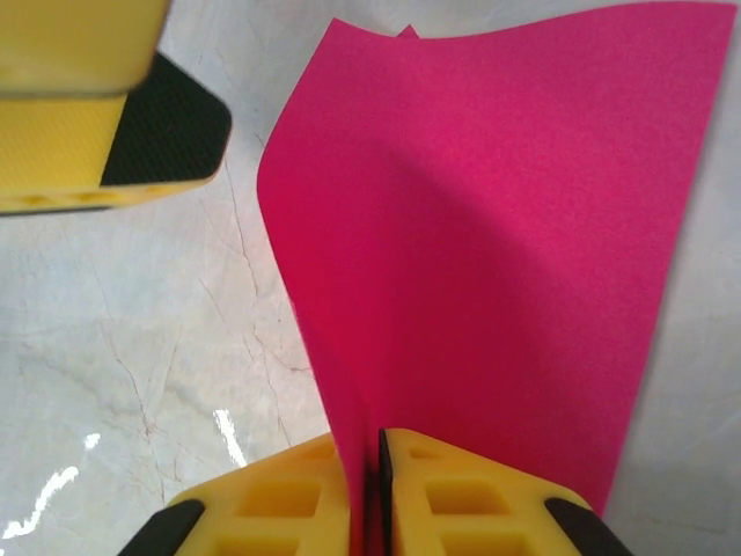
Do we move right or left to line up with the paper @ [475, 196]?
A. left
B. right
B
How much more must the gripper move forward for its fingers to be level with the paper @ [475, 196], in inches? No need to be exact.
1 inch.
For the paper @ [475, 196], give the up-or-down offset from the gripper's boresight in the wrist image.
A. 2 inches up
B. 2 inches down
A
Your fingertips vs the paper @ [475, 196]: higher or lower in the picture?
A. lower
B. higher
A
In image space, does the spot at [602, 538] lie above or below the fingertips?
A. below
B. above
A
